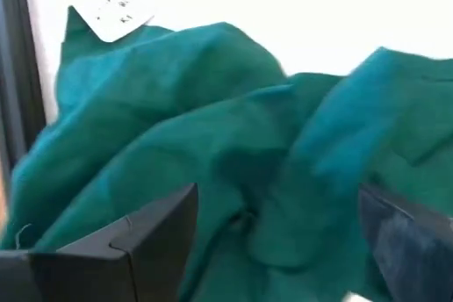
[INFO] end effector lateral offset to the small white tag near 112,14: left 117 mm
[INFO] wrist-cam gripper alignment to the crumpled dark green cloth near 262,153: left 7 mm, up 4 mm
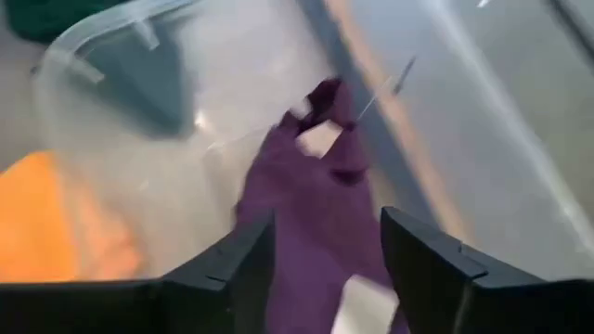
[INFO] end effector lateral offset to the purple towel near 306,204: left 8 mm
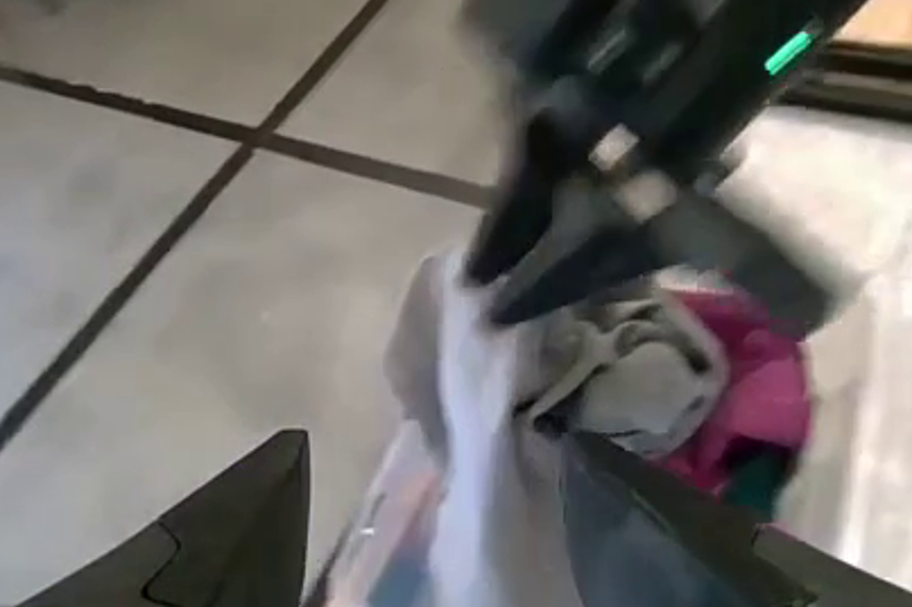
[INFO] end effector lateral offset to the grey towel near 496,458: right 38 mm
